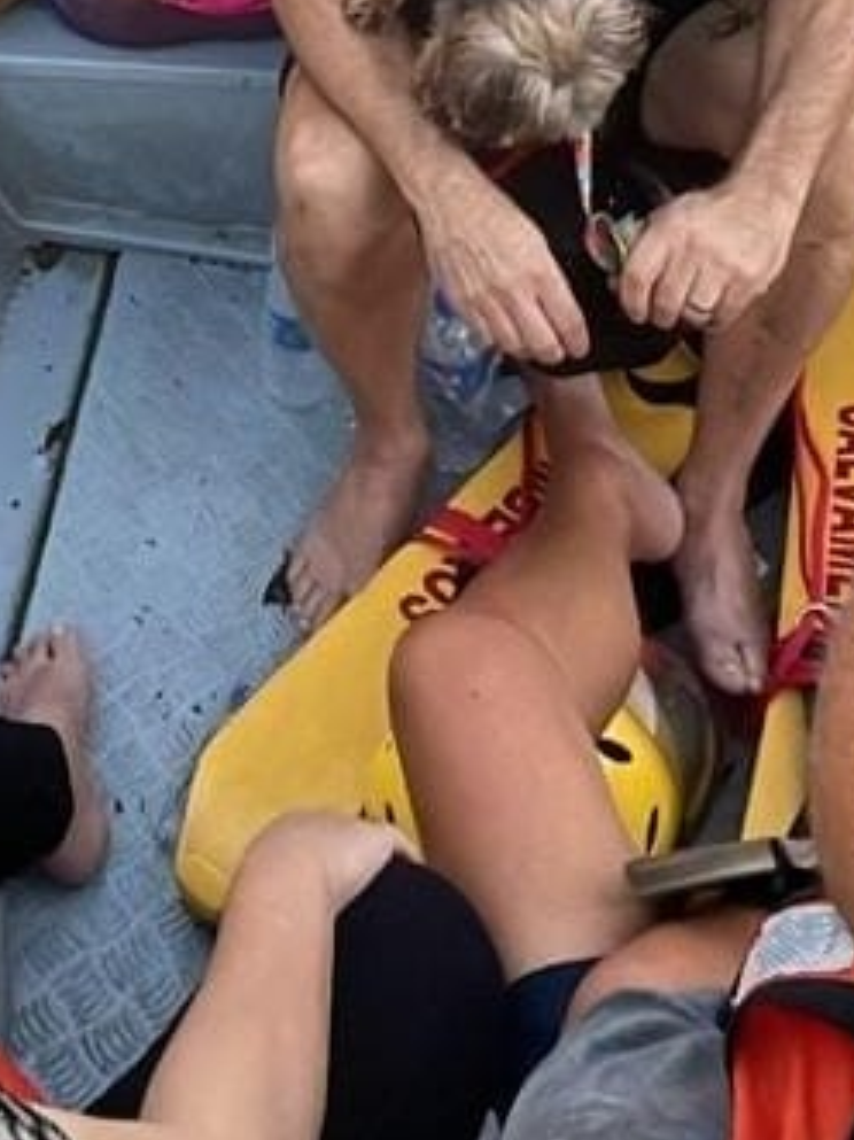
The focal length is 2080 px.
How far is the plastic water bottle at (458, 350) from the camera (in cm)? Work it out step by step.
Opposite edges: (441, 299), (454, 410)
Physical size ≈ 14.0 cm
Size in the image = sqrt((454 - 441)^2 + (410 - 299)^2) = 112 px
Distance = focal length * physical size / size in the image = 2080 * 14.0 / 112 = 260.0 cm
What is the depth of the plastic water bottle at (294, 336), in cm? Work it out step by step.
Opposite edges: (276, 253), (306, 419)
Physical size ≈ 22.2 cm
Size in the image = sqrt((306 - 276)^2 + (419 - 253)^2) = 169 px
Distance = focal length * physical size / size in the image = 2080 * 22.2 / 169 = 273.2 cm
